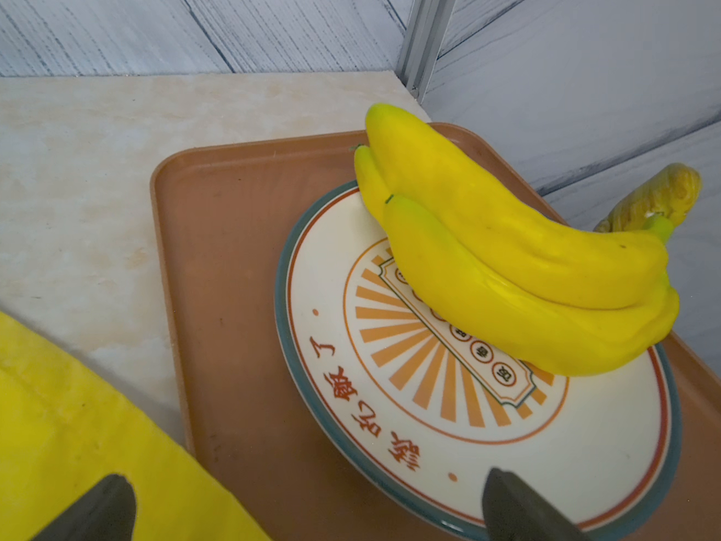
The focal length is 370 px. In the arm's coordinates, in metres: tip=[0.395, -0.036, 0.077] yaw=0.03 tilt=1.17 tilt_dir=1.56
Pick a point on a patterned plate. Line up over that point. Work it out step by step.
Patterned plate: pixel (361, 403)
Going straight down, the gripper lands at: (296, 512)
Offset right in the image ≈ 0.025 m
Offset up in the image ≈ 0.035 m
Image right, in the arm's axes = (cos(yaw), sin(yaw)) = (cos(0.03), sin(0.03)) = (1.000, 0.030)
Image up, in the arm's axes = (-sin(yaw), cos(yaw)) = (-0.030, 1.000)
Move = offset right · image right + offset up · image up = 0.025 · (1.000, 0.030) + 0.035 · (-0.030, 1.000) = (0.024, 0.036) m
New position = tip + move = (0.395, -0.036) + (0.024, 0.036) = (0.419, 0.000) m
Length of the move = √(0.024² + 0.036²) = 0.043 m
Already lined up (within 0.02 m)? 0.043 ≥ 0.02, so no
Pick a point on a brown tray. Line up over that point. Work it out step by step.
Brown tray: pixel (236, 317)
Going straight down, the gripper lands at: (296, 512)
Offset right in the image ≈ -0.035 m
Offset up in the image ≈ 0.079 m
Image right, in the arm's axes = (cos(yaw), sin(yaw)) = (cos(0.03), sin(0.03)) = (1.000, 0.030)
Image up, in the arm's axes = (-sin(yaw), cos(yaw)) = (-0.030, 1.000)
Move = offset right · image right + offset up · image up = -0.035 · (1.000, 0.030) + 0.079 · (-0.030, 1.000) = (-0.037, 0.078) m
New position = tip + move = (0.395, -0.036) + (-0.037, 0.078) = (0.358, 0.042) m
Length of the move = √((-0.037)² + 0.078²) = 0.086 m
Already lined up (within 0.02 m)? 0.086 ≥ 0.02, so no
